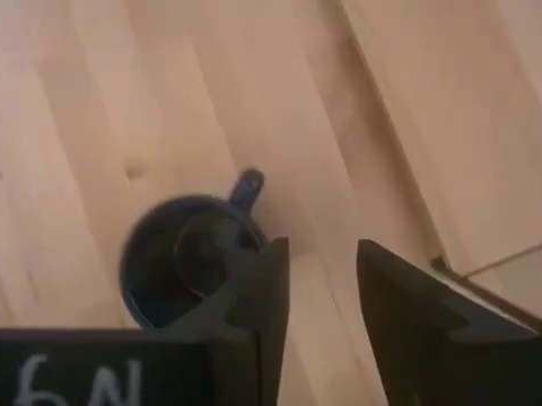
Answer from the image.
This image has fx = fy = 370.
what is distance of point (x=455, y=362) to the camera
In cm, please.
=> 5.7 cm.
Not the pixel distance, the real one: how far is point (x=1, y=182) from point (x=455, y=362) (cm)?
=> 39.4 cm.
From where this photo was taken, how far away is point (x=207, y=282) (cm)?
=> 31.6 cm.
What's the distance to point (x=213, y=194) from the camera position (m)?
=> 0.328 m.
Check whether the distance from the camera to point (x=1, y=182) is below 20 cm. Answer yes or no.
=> No.
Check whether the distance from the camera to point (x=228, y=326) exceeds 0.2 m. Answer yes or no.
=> No.
